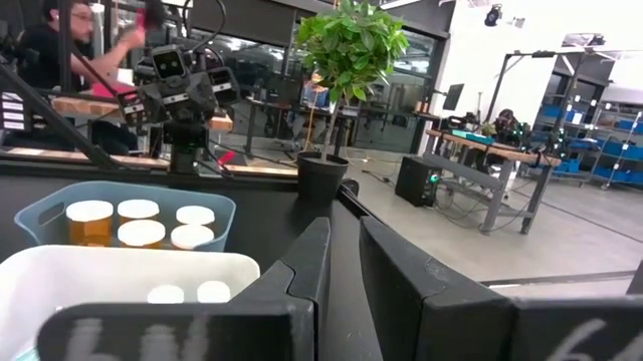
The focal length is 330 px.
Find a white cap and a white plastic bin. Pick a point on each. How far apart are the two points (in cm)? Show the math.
White cap: at (191, 235), depth ≈ 36.3 cm
White plastic bin: at (54, 276), depth ≈ 26.7 cm
Offset in the image plane ≈ 7.8 cm
Depth offset = 36.3 − 26.7 = 9.6 cm
Straight-line distance = √(offset in the image plane² + depth offset²) = √(7.8² + 9.6²) = 12.4 cm
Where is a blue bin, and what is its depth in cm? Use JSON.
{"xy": [41, 219], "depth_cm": 34.9}
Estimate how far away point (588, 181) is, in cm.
575.1
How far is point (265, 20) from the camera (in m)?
4.326
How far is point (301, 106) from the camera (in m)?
4.062
